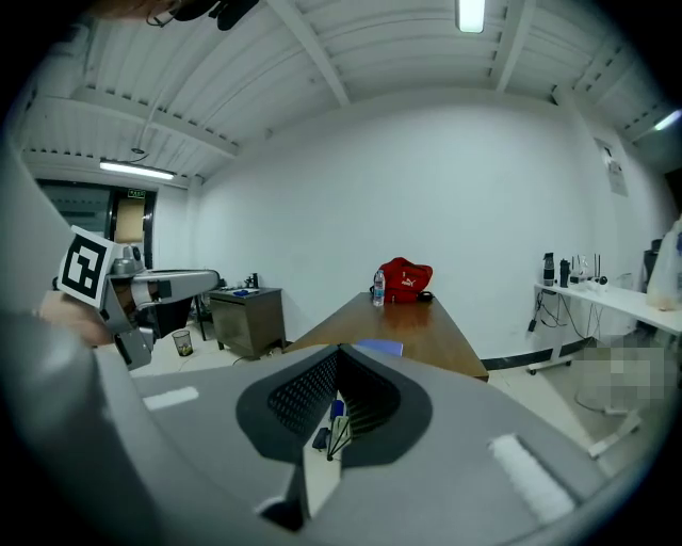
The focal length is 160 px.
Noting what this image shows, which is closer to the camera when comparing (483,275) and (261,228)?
(483,275)

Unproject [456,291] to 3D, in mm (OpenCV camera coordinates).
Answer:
(890, 180, 1091)

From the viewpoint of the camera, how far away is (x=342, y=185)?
1.38 m

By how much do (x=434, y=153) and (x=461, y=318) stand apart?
1.37 m

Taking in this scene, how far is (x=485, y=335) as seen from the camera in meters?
1.00

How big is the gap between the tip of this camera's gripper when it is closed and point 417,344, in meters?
0.49

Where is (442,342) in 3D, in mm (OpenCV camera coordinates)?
(336, 248, 458)

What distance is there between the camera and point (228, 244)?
80.50 inches

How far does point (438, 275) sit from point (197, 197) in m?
4.08

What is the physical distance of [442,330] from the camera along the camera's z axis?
0.55 metres

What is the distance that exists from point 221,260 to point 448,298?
288.9 cm

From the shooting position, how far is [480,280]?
40.05 inches

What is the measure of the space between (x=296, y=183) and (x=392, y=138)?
104.2 cm

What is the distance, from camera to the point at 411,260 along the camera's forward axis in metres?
1.21

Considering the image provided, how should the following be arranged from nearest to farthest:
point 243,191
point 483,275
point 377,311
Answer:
point 377,311
point 483,275
point 243,191

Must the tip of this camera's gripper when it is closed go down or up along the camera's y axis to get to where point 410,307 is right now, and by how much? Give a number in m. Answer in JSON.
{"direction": "down", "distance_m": 0.174}

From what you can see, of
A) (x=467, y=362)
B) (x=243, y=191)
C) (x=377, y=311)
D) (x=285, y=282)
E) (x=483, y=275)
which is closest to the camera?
(x=467, y=362)

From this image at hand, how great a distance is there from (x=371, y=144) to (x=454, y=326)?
1550 millimetres

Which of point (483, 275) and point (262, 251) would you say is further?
point (262, 251)

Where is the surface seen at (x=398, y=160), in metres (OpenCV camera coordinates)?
(0.478, -0.920, 1.184)

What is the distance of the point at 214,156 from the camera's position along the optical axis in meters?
1.93

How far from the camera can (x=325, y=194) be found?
56.92 inches

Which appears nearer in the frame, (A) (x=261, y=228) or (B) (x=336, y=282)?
(B) (x=336, y=282)

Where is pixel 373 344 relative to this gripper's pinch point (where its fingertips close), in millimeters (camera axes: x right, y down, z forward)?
(109, 194, 380)

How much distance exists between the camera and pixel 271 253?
1733mm

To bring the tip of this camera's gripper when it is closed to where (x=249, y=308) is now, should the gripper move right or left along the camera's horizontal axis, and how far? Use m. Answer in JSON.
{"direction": "left", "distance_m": 0.836}

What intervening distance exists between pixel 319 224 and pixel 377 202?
574mm
